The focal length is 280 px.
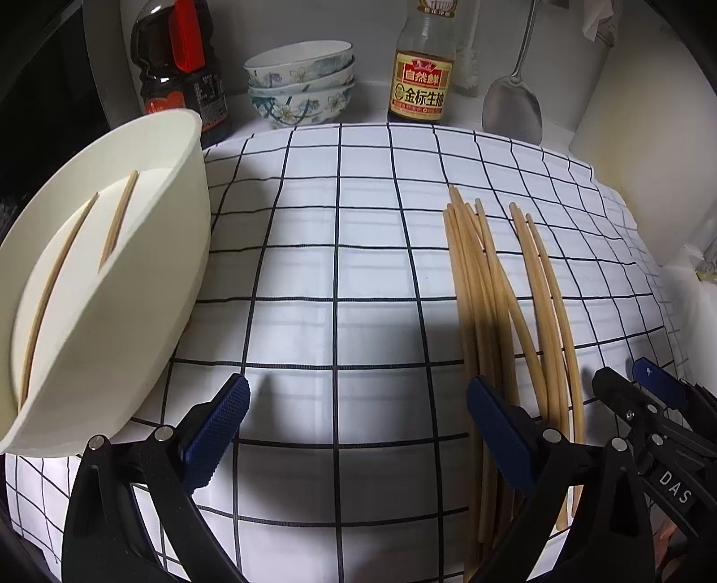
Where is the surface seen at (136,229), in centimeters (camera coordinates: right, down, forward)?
(-7.6, -2.4, 6.9)

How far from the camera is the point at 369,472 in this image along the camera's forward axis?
0.108 m

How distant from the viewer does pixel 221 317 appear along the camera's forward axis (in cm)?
14.3

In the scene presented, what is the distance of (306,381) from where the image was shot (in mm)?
129

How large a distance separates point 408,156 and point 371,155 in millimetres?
34

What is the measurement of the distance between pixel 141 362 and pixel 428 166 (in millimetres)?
255

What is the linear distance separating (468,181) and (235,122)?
307mm

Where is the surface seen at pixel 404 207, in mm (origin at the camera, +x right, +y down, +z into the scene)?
(35, -69, 198)

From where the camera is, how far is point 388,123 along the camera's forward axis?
23.7 cm

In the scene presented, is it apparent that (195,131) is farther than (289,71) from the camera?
No

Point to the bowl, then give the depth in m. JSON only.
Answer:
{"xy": [147, 278], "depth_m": 0.084}

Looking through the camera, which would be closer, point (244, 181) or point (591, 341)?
point (591, 341)

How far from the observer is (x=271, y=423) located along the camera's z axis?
11.6 centimetres

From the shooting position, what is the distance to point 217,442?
0.243 feet

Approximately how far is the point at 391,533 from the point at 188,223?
0.568 feet

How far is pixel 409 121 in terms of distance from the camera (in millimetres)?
258

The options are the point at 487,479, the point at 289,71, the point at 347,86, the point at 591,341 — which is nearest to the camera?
the point at 487,479

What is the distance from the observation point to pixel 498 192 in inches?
8.66
